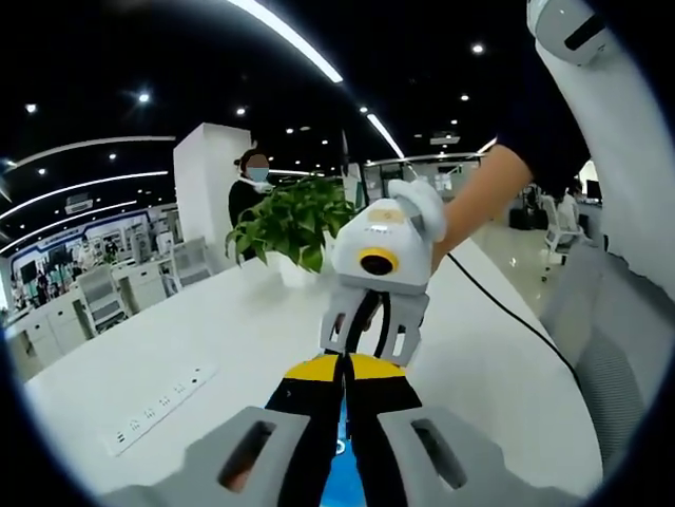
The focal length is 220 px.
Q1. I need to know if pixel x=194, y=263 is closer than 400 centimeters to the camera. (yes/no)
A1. yes

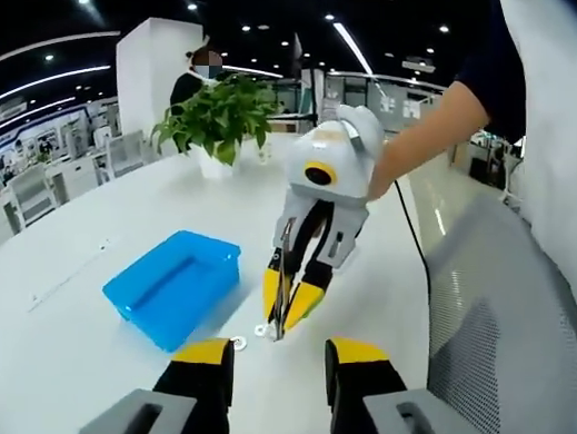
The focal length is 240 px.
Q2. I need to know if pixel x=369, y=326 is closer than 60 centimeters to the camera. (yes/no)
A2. yes

